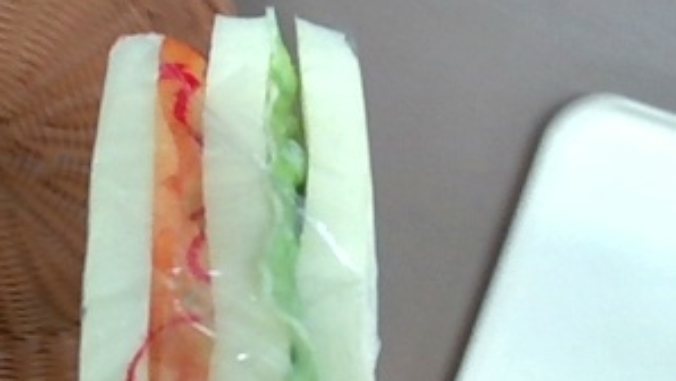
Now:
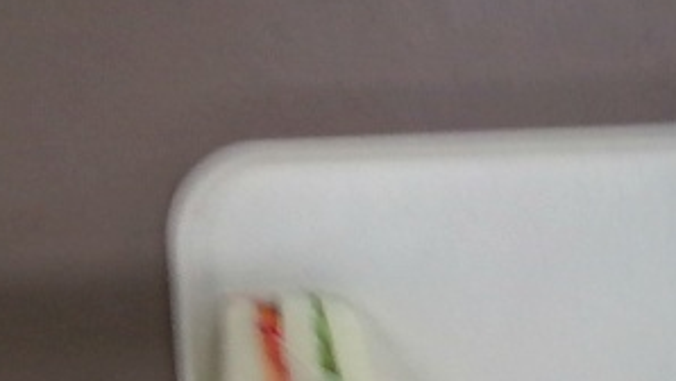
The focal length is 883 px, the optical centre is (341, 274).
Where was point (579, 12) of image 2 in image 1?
out of view
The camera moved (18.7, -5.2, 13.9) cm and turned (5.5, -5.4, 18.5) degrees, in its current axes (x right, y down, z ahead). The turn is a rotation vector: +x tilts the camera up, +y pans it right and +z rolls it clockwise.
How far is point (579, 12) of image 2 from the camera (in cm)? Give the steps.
Same point in image 1: out of view, so can't triangulate
Depth ~ 31.5 cm
